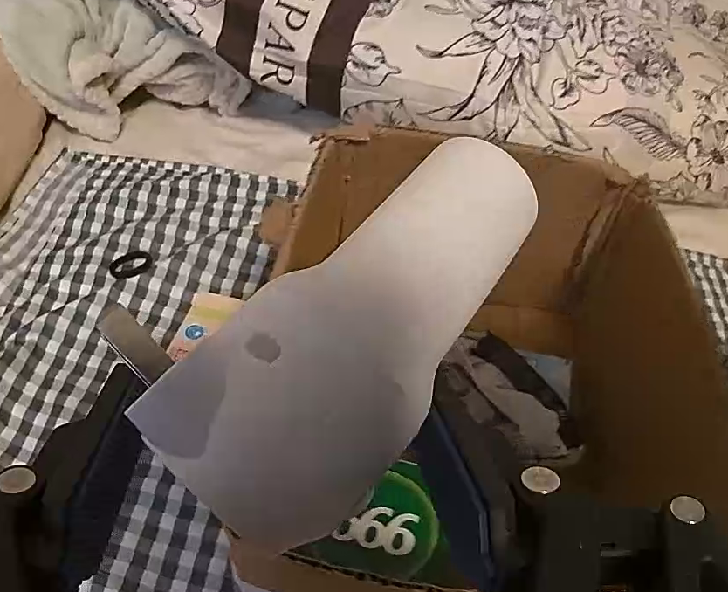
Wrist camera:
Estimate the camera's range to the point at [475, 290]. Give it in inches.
About 4.4 inches

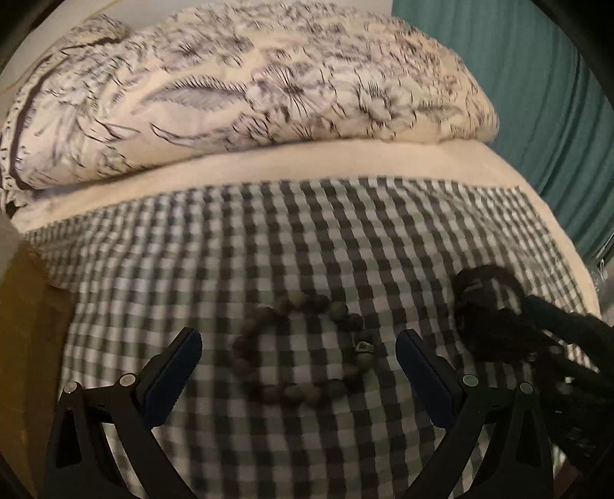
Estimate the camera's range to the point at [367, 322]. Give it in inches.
About 5.5 inches

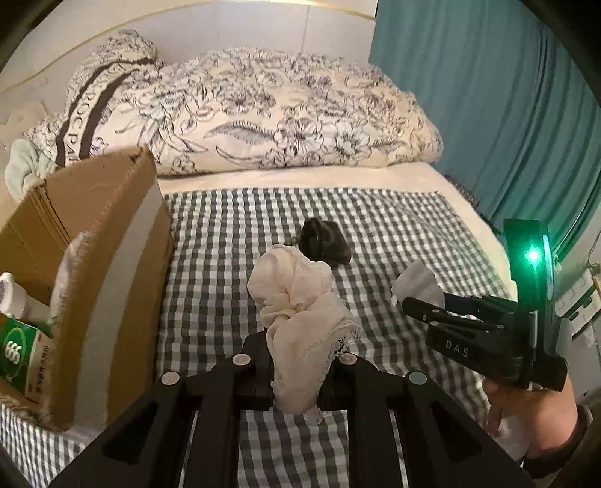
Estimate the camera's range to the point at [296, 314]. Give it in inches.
About 3.5 inches

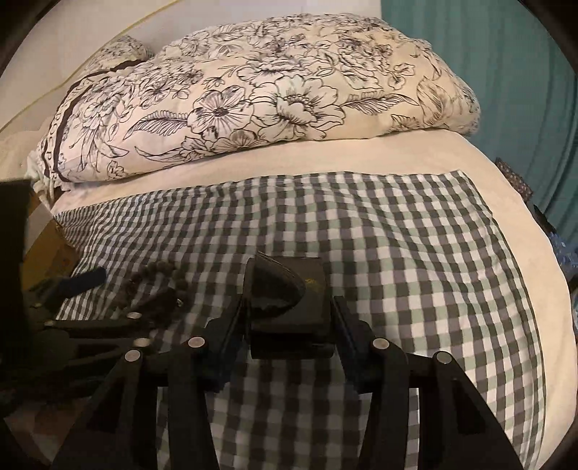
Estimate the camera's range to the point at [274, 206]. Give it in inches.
About 8.3 inches

